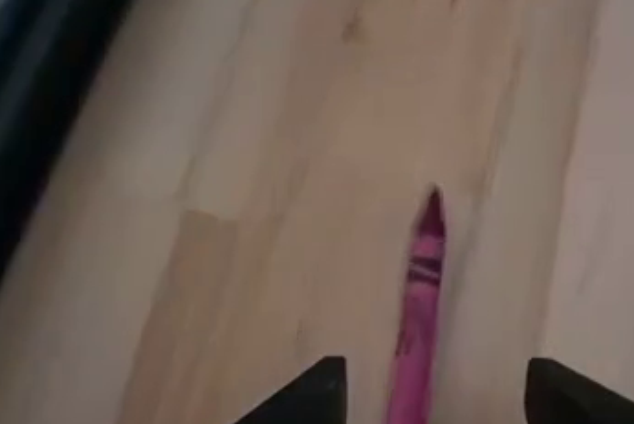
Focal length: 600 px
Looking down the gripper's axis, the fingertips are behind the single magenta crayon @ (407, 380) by two centimetres.
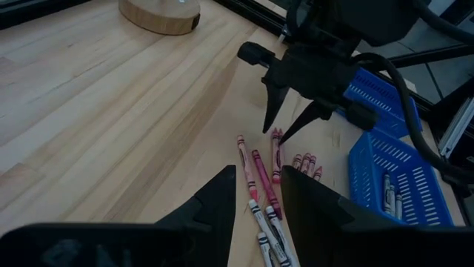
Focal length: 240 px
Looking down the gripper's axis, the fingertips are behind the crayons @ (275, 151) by twenty-one centimetres.
